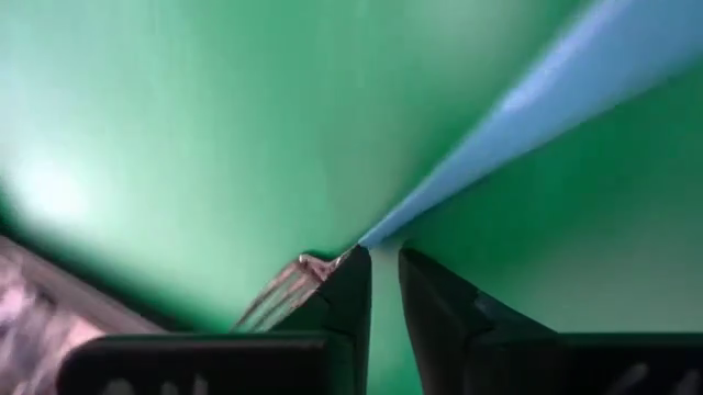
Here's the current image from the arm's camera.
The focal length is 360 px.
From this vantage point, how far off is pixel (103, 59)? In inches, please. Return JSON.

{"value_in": 4.4}

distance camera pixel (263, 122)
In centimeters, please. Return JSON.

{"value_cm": 9.9}

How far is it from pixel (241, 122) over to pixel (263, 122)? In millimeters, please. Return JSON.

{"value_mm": 7}

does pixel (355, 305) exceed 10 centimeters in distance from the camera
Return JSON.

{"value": false}

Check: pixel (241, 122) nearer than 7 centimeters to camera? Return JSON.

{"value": false}

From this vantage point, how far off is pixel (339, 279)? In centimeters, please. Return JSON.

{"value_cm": 8.1}

